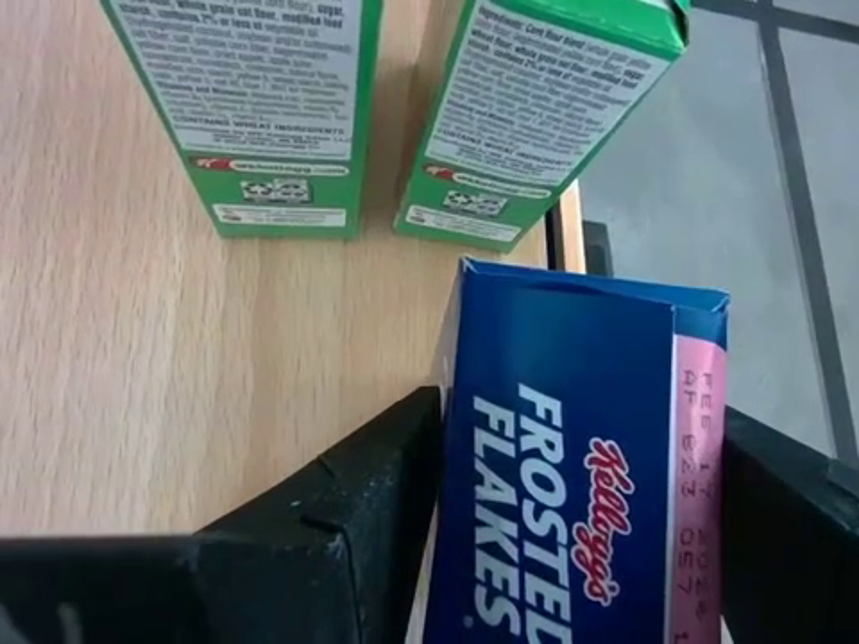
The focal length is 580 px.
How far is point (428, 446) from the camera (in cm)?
9.0
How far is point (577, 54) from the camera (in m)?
0.106
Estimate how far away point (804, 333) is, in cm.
150.9
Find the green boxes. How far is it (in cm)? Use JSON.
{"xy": [543, 108], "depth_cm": 12.3}
